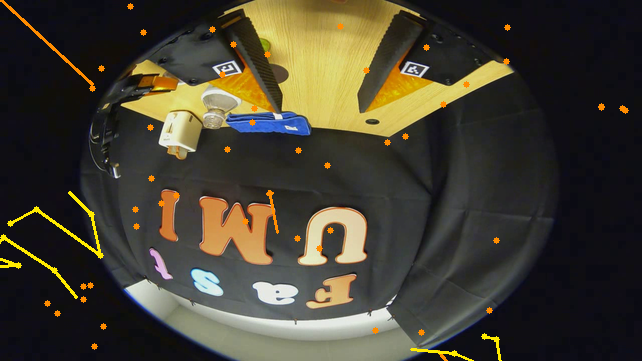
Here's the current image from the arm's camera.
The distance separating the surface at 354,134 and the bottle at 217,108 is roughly 60.5 centimetres.
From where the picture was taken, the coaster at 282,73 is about 31.5 centimetres away.
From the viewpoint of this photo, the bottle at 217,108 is 16.5 centimetres away.
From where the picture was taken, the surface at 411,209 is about 66.7 centimetres away.
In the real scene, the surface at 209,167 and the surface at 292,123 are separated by 44.4 centimetres, point to point.
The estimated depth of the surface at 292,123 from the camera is 61.7 centimetres.
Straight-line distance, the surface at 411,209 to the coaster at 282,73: 79.7 centimetres.
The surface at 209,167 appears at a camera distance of 61.3 centimetres.
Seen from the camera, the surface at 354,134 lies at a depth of 68.2 centimetres.
